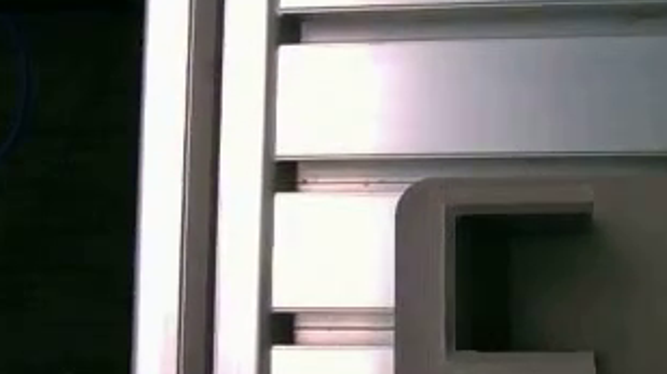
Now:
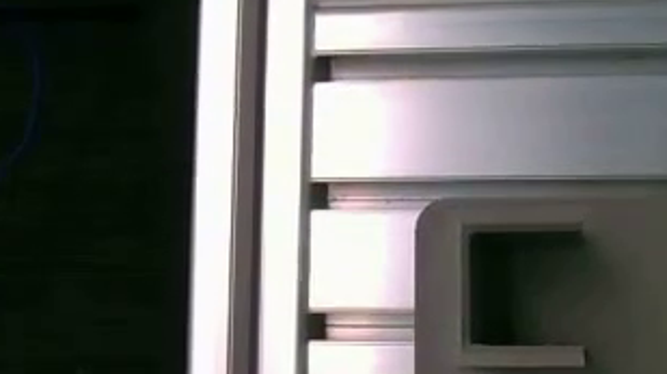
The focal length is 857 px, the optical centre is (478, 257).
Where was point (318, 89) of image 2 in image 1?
[283, 52]
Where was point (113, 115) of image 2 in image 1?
[101, 110]
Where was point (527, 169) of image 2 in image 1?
[526, 145]
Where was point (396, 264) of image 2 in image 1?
[373, 256]
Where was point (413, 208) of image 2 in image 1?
[393, 190]
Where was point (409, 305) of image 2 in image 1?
[388, 304]
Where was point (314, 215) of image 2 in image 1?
[278, 198]
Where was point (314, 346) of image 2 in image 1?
[278, 352]
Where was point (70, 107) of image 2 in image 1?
[57, 102]
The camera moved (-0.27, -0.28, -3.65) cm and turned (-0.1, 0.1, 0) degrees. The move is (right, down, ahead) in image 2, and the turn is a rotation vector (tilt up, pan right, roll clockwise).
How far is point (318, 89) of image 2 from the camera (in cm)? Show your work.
Match in image 1: (283, 52)
Lens distortion: small
Corrected for the turn = (283, 52) rotated by (0.1, -0.1, 0) degrees = (281, 50)
Parallax in y = 50 - 89 = -39 px
Pixels from centre = 50 - 257 = -207 px
Depth = (focal length * move down - pixels from centre * move ahead) / parallax = (857 * (-0.28) - (-207) * (-3.65)) / (-39) = (-239.96 - 755.55) / (-39) = -995.51 / (-39) = 25.5 cm
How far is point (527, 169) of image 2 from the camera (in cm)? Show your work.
Match in image 1: (526, 145)
Lens distortion: small
Corrected for the turn = (526, 145) rotated by (0.1, -0.1, 0) degrees = (525, 143)
Parallax in y = 143 - 169 = -26 px
Pixels from centre = 143 - 257 = -114 px
Depth = (focal length * move down - pixels from centre * move ahead) / parallax = (857 * (-0.28) - (-114) * (-3.65)) / (-26) = (-239.96 - 416.1) / (-26) = -656.06 / (-26) = 25.2 cm
